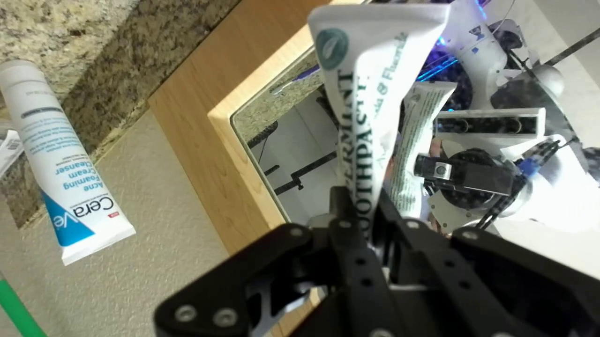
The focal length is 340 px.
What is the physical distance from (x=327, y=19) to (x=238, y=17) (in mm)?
206

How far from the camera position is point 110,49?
0.37 metres

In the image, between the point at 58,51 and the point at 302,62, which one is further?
the point at 58,51

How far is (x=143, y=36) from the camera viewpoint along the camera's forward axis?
34.8 centimetres

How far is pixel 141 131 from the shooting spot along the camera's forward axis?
386 mm

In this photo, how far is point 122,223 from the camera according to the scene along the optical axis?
318 millimetres

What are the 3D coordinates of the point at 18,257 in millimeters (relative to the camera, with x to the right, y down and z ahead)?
(-422, 132, 518)

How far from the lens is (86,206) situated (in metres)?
0.31

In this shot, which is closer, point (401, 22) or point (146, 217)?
point (401, 22)

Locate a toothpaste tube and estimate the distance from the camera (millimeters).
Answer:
[370,107], 124 millimeters

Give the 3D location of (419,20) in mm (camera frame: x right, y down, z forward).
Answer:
(40, -50, 115)

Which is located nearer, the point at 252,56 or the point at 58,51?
the point at 252,56

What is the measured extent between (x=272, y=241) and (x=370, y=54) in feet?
0.23

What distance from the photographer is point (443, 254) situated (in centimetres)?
10.2

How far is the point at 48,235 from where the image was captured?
48.2 centimetres

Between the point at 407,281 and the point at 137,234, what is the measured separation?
373 millimetres

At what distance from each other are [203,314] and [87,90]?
0.40 meters

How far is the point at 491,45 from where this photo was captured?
3.486 feet
